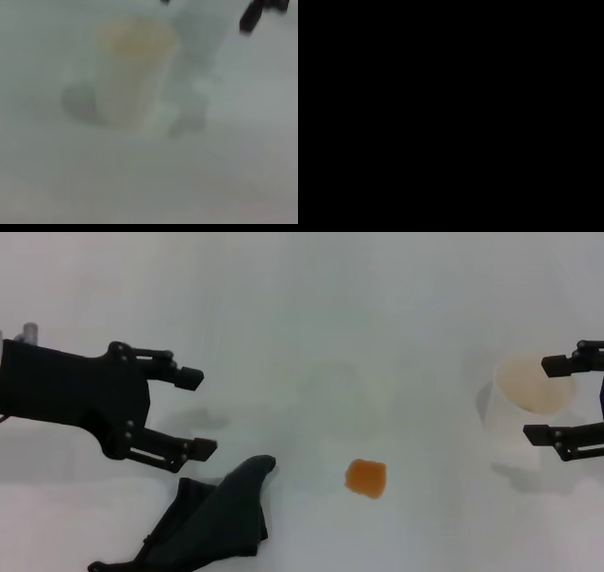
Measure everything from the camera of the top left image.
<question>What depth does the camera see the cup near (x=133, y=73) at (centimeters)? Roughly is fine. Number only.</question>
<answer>42</answer>
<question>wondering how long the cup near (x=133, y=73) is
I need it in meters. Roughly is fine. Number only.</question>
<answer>0.09</answer>
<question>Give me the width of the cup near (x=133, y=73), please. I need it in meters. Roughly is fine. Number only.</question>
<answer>0.06</answer>
